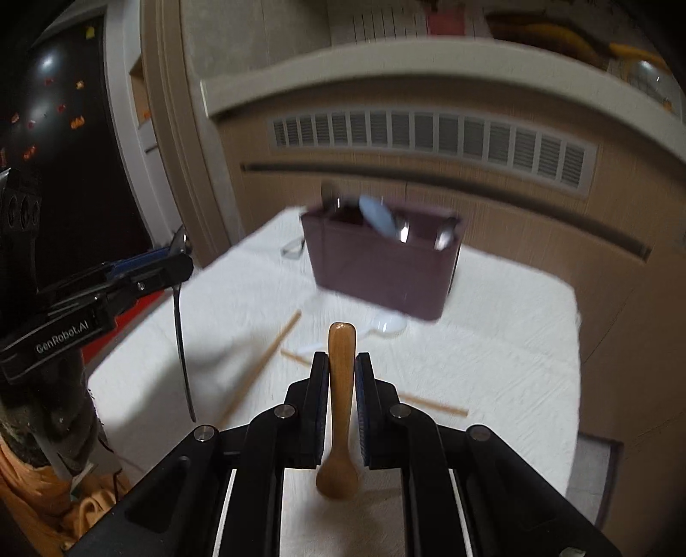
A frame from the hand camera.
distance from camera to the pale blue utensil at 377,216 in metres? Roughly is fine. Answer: Approximately 0.29 metres.
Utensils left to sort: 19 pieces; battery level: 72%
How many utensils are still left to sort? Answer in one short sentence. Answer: There are 19 pieces left to sort.
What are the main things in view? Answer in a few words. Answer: Wooden spoon, chopsticks, white spoon, utensil bin, table, grippers
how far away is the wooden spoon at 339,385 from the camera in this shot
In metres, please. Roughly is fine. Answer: About 0.11 metres.
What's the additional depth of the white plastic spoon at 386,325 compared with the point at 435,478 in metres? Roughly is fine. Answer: Roughly 0.26 metres.
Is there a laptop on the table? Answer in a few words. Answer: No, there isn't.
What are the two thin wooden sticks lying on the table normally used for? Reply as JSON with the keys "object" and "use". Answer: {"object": "chopsticks", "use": "picking up and eating food"}
